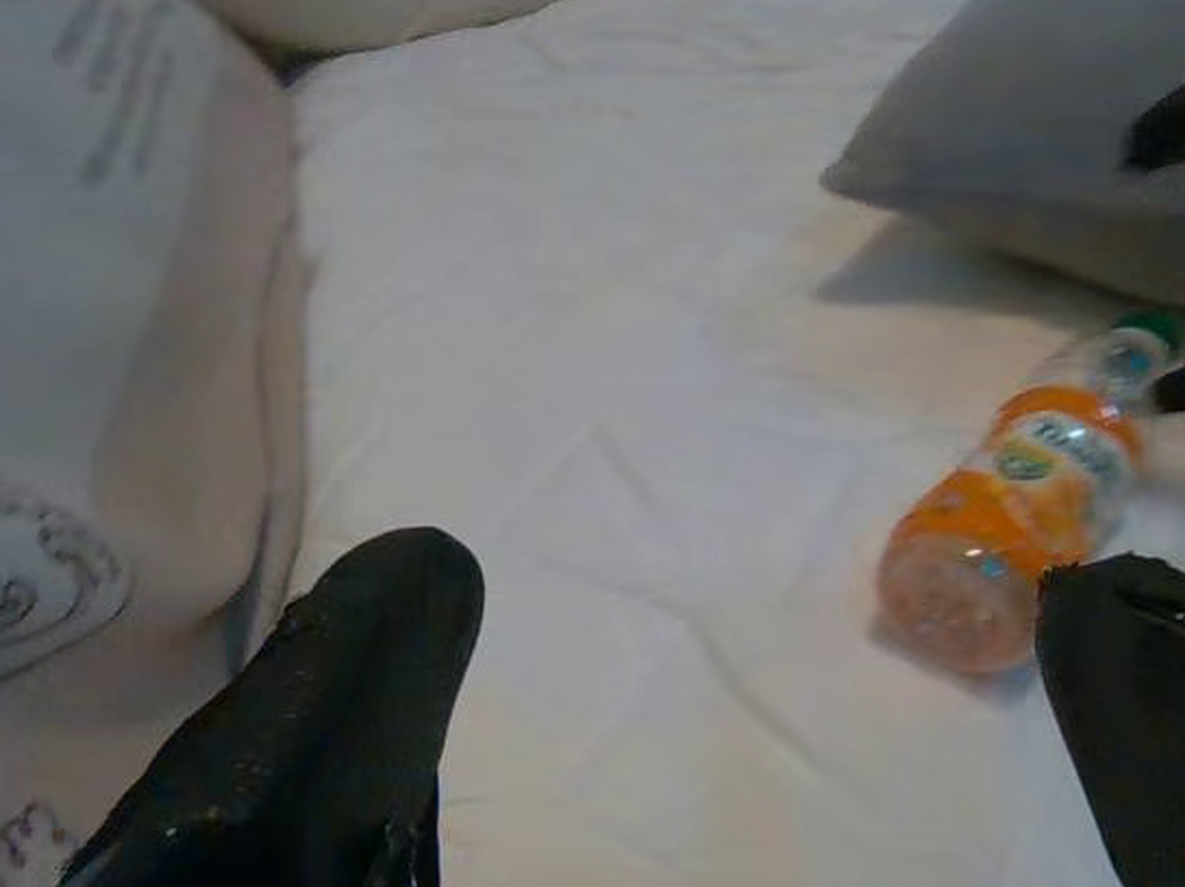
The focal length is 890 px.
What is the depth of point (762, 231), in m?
0.52
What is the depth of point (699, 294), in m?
0.48
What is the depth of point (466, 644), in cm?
9.8
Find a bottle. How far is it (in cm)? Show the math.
Pixel: (1033, 503)
Edge pixels: (981, 444), (1110, 529)
Size in pixels = √((1110 − 981)² + (529 − 444)²) = 154 px
Actual size ≈ 5.0 cm
Distance from the camera = focal length × actual size / size in pixels = 890 × 5.0 / 154 = 28.9 cm
